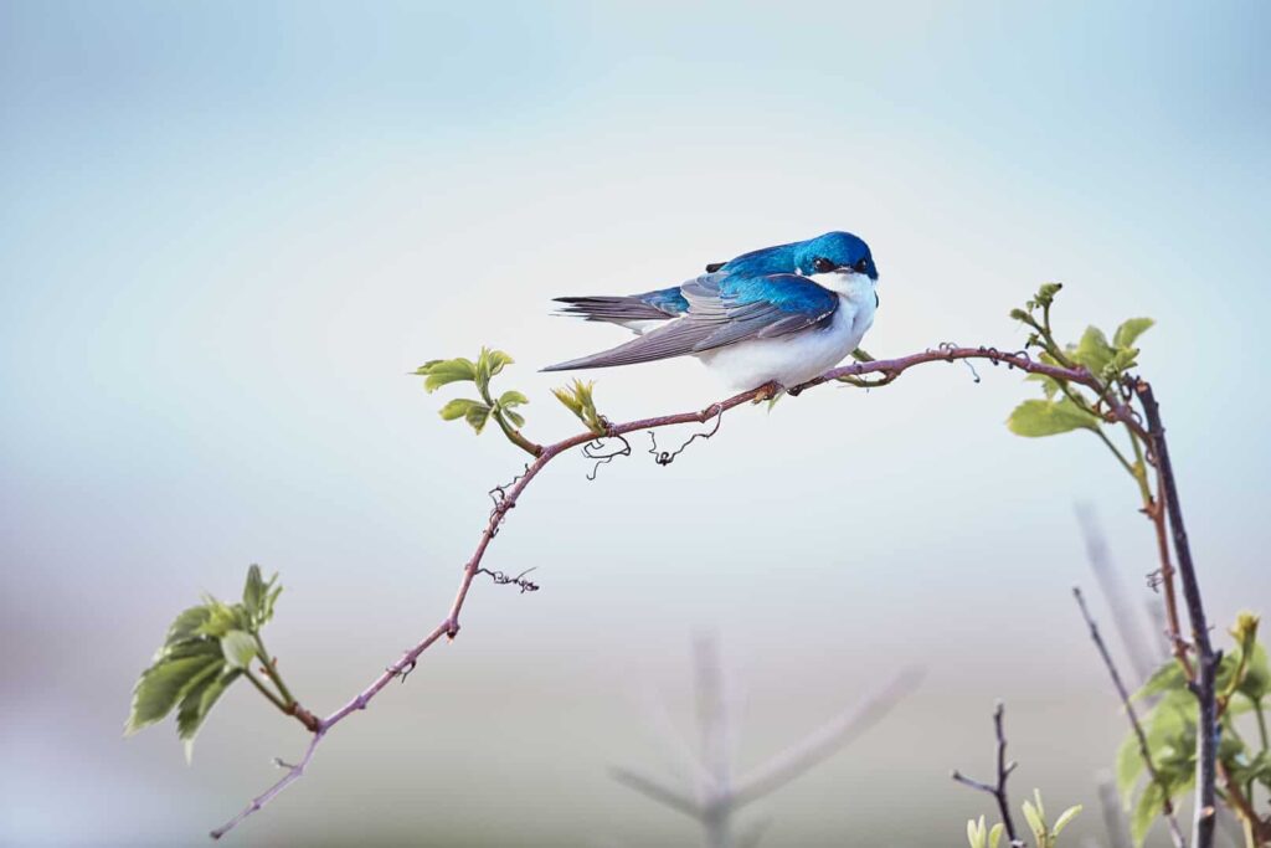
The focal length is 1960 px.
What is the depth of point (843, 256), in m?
0.851
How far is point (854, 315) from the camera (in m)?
0.818
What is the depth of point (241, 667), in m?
0.503
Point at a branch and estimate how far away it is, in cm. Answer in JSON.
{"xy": [632, 427], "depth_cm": 59.0}
